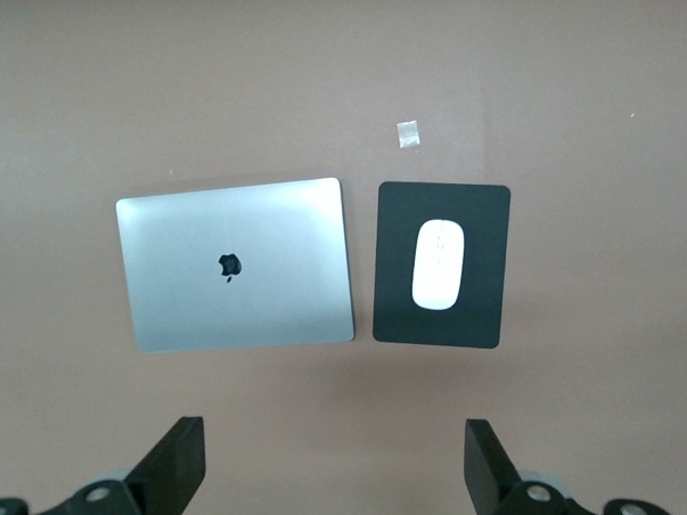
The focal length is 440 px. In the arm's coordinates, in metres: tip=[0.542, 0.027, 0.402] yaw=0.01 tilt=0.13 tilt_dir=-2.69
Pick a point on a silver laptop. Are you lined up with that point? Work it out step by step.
Silver laptop: at (239, 266)
Spot straight below the gripper: (392, 265)
Offset right in the image: about -0.196 m
Offset up in the image: about 0.003 m
Image right, in the arm's axes = (cos(yaw), sin(yaw)) = (cos(0.01), sin(0.01)) = (1.000, 0.010)
Image up, in the arm's axes = (-sin(yaw), cos(yaw)) = (-0.010, 1.000)
Move = offset right * image right + offset up * image up = -0.196 * (1.000, 0.010) + 0.003 * (-0.010, 1.000) = (-0.196, 0.001) m
Goal = tip + move = (0.542, 0.027) + (-0.196, 0.001) = (0.346, 0.028) m
Distance to move = sqrt((-0.196)^2 + 0.001^2) = 0.196 m
Lined up (within 0.02 m)? 0.196 >= 0.02, so no
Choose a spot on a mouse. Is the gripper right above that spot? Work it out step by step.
Mouse: at (440, 243)
Spot straight below the gripper: (392, 265)
Offset right in the image: about 0.060 m
Offset up in the image: about 0.028 m
Image right, in the arm's axes = (cos(yaw), sin(yaw)) = (cos(0.01), sin(0.01)) = (1.000, 0.010)
Image up, in the arm's axes = (-sin(yaw), cos(yaw)) = (-0.010, 1.000)
Move = offset right * image right + offset up * image up = 0.060 * (1.000, 0.010) + 0.028 * (-0.010, 1.000) = (0.060, 0.029) m
Goal = tip + move = (0.542, 0.027) + (0.060, 0.029) = (0.602, 0.056) m
Distance to move = sqrt(0.060^2 + 0.029^2) = 0.067 m
Lined up (within 0.02 m)? 0.067 >= 0.02, so no
